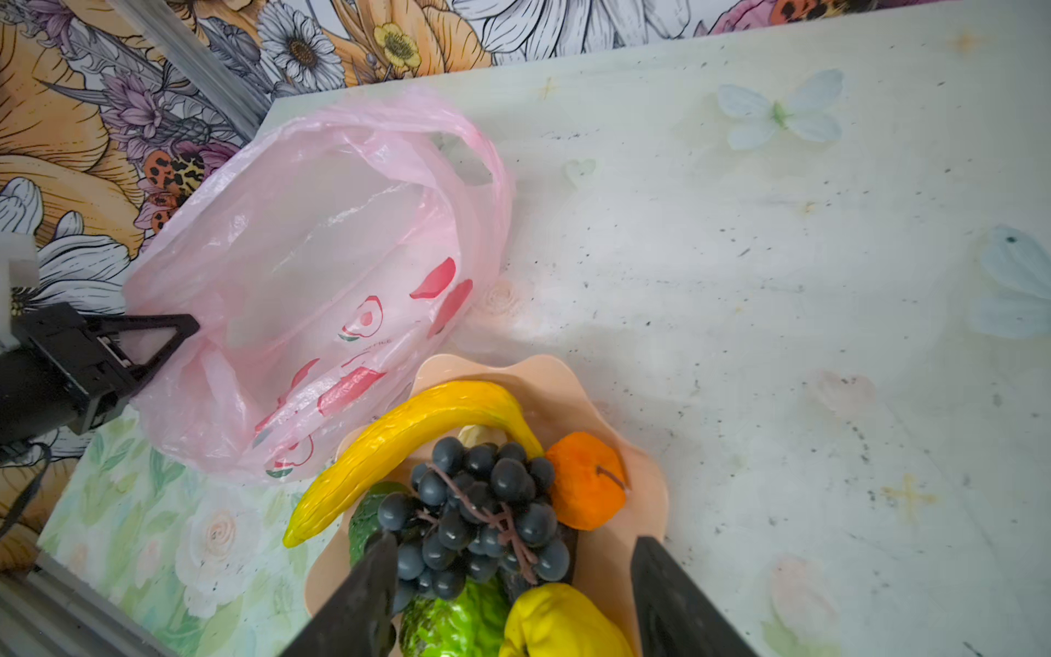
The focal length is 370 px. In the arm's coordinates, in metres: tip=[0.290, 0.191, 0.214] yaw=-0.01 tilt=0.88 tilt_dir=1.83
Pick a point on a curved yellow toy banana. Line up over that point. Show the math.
Curved yellow toy banana: at (454, 404)
Spot straight below the gripper: (589, 524)
Error right in the picture ~ -0.093 m
Error up in the picture ~ 0.071 m
Picture right, in the arm's axes = (cos(yaw), sin(yaw)) = (cos(-0.01), sin(-0.01)) = (1.000, -0.010)
Picture up, in the arm's axes = (-sin(yaw), cos(yaw)) = (0.010, 1.000)
Move = error right * picture right + error up * picture up = -0.093 * (1.000, -0.010) + 0.071 * (0.010, 1.000) = (-0.092, 0.072) m
Target = tip + move = (0.290, 0.191) + (-0.092, 0.072) = (0.198, 0.263) m
Distance to move = sqrt((-0.092)**2 + 0.072**2) = 0.117 m
Already lined up (within 0.02 m)? 0.117 >= 0.02, so no
